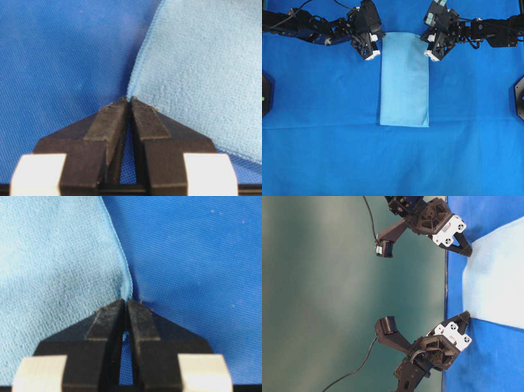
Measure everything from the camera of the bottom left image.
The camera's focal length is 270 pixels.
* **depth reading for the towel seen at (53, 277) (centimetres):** 16.6
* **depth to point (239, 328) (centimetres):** 15.6
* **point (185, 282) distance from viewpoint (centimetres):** 15.9
